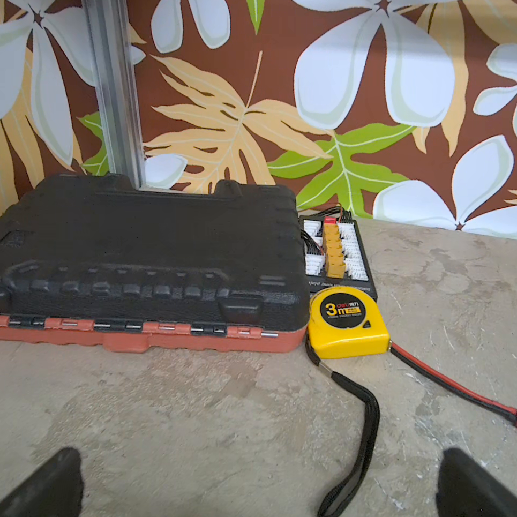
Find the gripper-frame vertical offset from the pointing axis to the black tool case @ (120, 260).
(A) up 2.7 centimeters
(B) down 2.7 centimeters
(B)
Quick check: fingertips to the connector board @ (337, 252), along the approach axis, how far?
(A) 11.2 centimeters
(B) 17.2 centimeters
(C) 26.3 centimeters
(C)
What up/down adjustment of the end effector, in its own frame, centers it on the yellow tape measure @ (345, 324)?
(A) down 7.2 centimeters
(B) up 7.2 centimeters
(A)
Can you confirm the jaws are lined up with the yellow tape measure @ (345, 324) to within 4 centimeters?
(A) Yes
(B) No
(B)
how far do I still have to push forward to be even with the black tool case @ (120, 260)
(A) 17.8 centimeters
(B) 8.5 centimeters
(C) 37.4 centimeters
(A)
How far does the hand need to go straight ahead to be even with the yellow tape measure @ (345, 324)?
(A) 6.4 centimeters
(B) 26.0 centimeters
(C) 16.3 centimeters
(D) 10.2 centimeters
(C)
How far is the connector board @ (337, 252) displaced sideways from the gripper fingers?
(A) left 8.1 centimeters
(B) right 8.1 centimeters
(B)
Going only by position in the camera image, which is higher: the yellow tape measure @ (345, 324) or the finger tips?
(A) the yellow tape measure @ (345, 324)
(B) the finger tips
(A)
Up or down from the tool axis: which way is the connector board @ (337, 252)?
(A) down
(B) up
(A)
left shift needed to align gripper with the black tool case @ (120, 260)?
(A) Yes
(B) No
(A)
